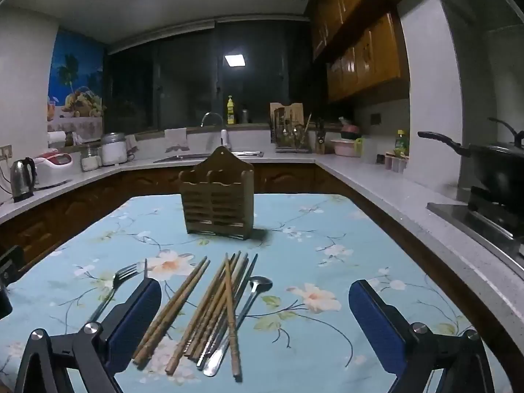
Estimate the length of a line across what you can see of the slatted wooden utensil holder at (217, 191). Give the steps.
Actual size ≈ 19.2 cm
Opposite edges: (215, 233), (217, 148)
Apparent size = √((217 − 215)² + (233 − 148)²) = 85 px
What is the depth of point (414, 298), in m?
0.25
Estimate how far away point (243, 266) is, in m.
0.37
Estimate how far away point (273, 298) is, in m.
0.29
